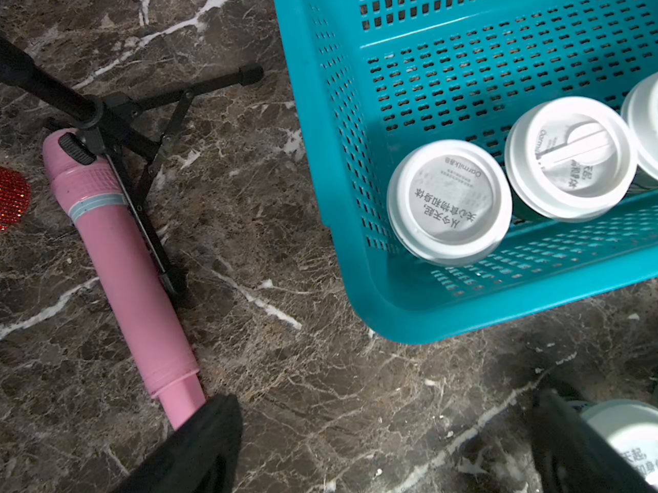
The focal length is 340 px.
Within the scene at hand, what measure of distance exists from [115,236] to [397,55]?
0.846 feet

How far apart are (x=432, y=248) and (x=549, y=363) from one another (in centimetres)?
13.8

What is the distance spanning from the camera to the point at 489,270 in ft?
0.603

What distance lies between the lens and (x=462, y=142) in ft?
0.602

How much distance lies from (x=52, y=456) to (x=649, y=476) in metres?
0.384

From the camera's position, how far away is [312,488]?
0.258 metres

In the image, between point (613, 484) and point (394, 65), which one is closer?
point (613, 484)

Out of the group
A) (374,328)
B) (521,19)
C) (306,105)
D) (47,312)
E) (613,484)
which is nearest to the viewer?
(613,484)

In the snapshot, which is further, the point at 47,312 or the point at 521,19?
the point at 47,312

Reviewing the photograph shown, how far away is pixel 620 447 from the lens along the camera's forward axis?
0.156 m

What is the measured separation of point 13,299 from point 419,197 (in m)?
0.333

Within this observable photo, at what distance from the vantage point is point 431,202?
197mm

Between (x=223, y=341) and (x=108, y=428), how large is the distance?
9.7 cm

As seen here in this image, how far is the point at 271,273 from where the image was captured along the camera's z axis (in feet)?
0.936

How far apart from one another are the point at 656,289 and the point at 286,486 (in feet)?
0.978

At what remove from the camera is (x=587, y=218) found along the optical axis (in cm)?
17.7

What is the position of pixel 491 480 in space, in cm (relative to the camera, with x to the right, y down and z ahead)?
(11.2, 14.9, 23.3)

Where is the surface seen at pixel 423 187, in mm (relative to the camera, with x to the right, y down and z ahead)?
(57, -33, 198)

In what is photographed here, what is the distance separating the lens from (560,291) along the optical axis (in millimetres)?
144

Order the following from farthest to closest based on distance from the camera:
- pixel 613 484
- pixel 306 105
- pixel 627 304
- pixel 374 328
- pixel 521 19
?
pixel 521 19
pixel 627 304
pixel 306 105
pixel 374 328
pixel 613 484

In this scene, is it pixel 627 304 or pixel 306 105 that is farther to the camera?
pixel 627 304

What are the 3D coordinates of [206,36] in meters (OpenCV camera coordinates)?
(-0.112, -0.185, 0.330)

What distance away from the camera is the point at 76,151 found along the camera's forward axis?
250 mm
